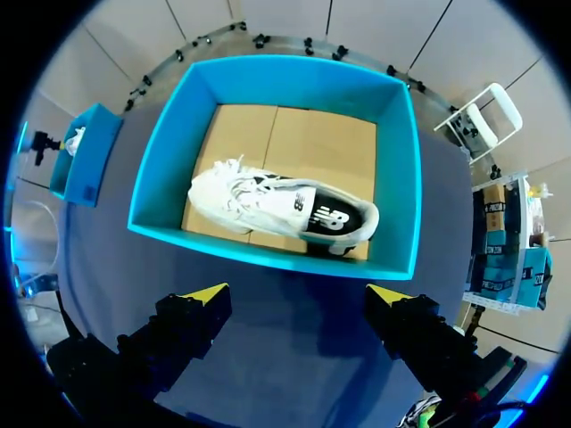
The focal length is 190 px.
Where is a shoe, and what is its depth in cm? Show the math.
Position in the image: (243, 198)
Endpoints: (274, 234), (292, 179)
Size in pixels = √((292 - 274)² + (234 - 179)²) = 58 px
Real size ≈ 7.2 cm
Depth = focal length · real size / size in pixels = 190 · 7.2 / 58 = 23.6 cm
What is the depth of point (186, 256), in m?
0.315
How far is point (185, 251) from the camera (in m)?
0.316
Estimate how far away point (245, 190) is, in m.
0.242
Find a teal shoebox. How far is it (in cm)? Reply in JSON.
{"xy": [298, 82], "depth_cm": 26.6}
